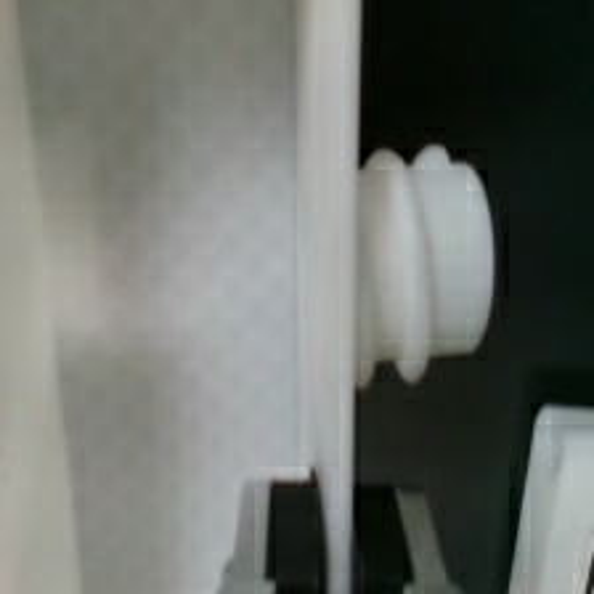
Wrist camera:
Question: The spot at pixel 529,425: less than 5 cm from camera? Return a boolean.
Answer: false

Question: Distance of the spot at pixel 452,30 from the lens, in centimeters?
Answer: It's 10.3 cm away.

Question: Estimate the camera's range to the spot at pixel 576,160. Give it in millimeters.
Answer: Looks like 113 mm.

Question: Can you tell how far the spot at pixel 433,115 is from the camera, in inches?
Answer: 4.1 in, roughly.

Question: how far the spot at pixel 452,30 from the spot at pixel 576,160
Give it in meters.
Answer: 0.042 m or so.

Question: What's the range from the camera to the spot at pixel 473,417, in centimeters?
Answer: Approximately 12.1 cm.

